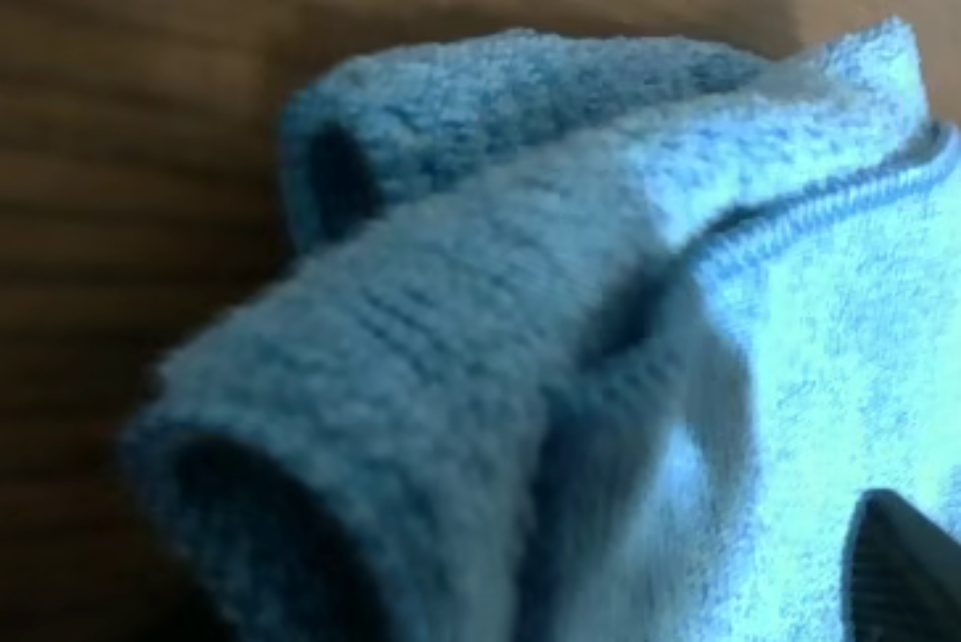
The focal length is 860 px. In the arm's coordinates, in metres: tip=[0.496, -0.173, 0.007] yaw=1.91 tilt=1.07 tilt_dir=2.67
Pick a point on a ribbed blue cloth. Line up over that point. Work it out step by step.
Ribbed blue cloth: pixel (510, 455)
Where the gripper would land: (599, 526)
Gap right in the image ~ -0.022 m
Gap up in the image ~ 0.010 m
Image right, in the arm's axes = (cos(yaw), sin(yaw)) = (cos(1.91), sin(1.91)) = (-0.333, 0.943)
Image up, in the arm's axes = (-sin(yaw), cos(yaw)) = (-0.943, -0.333)
Move = gap right * image right + gap up * image up = -0.022 * (-0.333, 0.943) + 0.010 * (-0.943, -0.333) = (-0.002, -0.024) m
Goal = tip + move = (0.496, -0.173) + (-0.002, -0.024) = (0.494, -0.197) m
Length of the move = sqrt((-0.002)**2 + (-0.024)**2) = 0.024 m
Already lined up (within 0.02 m)? 0.024 >= 0.02, so no
